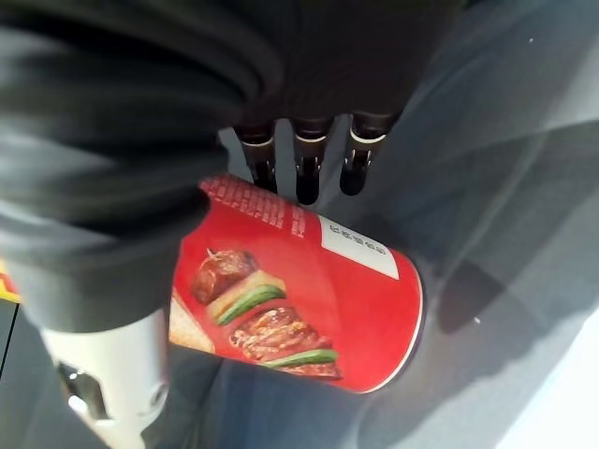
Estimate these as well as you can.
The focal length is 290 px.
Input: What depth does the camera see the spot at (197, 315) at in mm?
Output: 94 mm
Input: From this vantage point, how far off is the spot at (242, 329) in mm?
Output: 98 mm
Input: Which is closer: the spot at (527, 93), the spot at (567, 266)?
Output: the spot at (567, 266)
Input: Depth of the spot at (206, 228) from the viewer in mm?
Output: 95 mm
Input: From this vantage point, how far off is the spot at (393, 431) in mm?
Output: 111 mm
